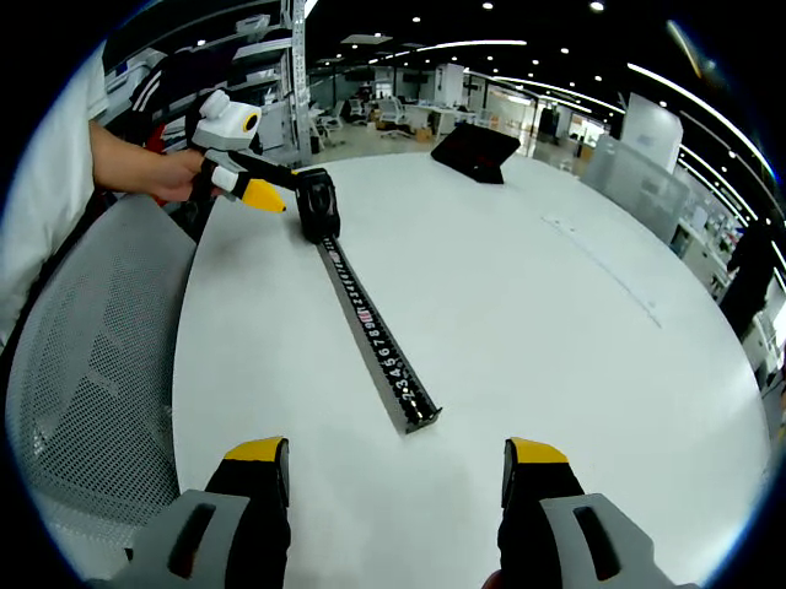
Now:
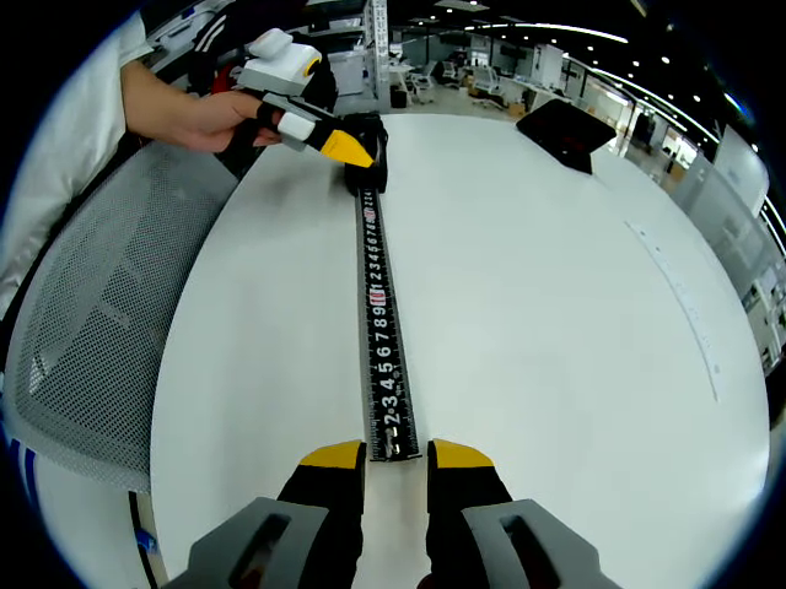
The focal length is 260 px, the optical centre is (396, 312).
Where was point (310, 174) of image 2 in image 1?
[266, 228]
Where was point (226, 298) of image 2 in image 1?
[224, 345]
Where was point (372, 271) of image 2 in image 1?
[354, 298]
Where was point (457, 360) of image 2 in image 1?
[437, 347]
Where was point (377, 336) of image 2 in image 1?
[375, 343]
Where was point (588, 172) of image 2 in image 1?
[502, 183]
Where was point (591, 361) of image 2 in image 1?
[537, 325]
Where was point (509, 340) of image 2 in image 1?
[470, 325]
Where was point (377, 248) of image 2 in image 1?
[350, 281]
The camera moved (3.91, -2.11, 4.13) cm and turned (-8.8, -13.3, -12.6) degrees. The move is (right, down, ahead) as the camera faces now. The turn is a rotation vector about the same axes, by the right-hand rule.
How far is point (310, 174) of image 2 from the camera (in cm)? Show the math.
Match in image 1: (266, 228)
Lens distortion: too large to triangulate
Depth by eye ≈ 30.6 cm
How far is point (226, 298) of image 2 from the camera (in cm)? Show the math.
Match in image 1: (224, 345)
Lens distortion: too large to triangulate
Depth by eye ≈ 19.1 cm
